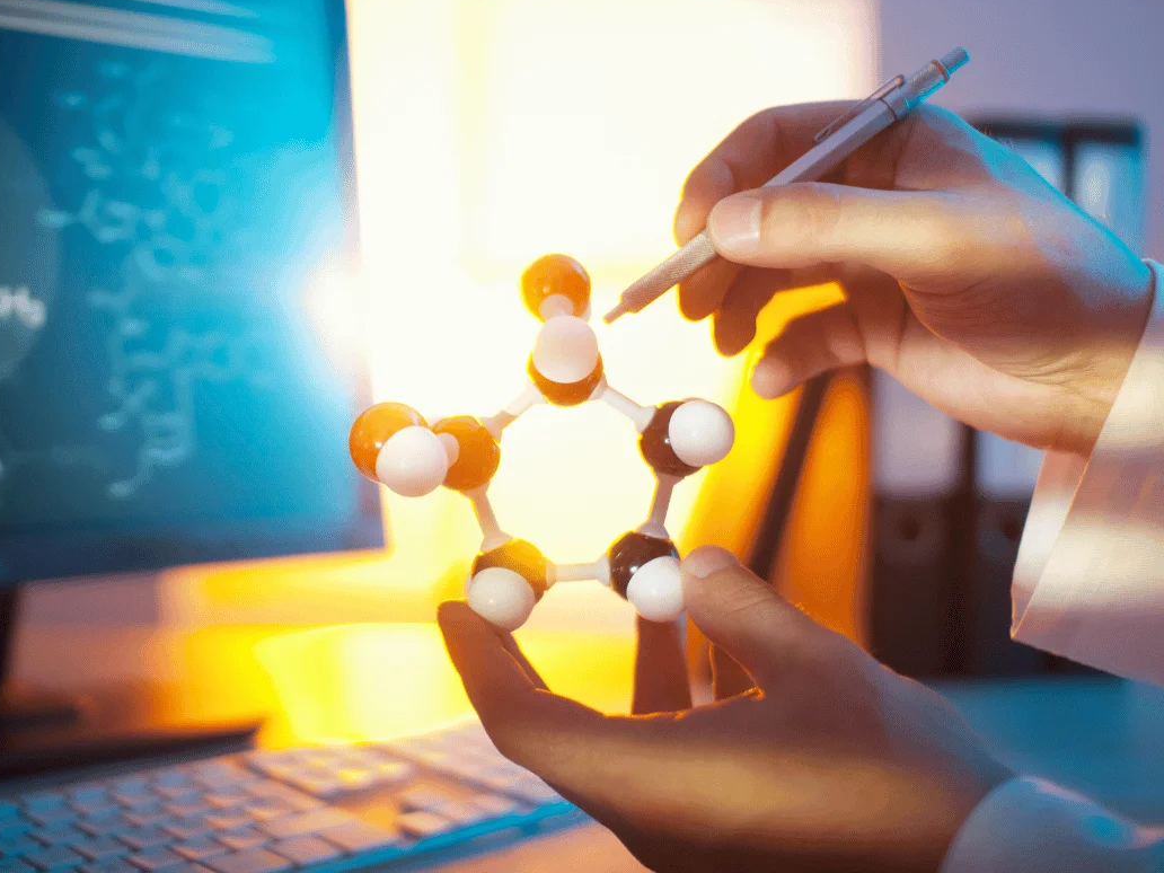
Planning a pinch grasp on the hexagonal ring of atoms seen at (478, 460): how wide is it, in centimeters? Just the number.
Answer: 9.8
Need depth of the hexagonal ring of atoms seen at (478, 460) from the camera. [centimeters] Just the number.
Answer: 35.9
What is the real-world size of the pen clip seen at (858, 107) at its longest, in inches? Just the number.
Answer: 1.4
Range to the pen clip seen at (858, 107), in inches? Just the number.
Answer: 16.2
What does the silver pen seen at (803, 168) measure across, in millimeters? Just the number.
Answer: 8
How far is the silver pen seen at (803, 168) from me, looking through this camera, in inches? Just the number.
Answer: 15.5
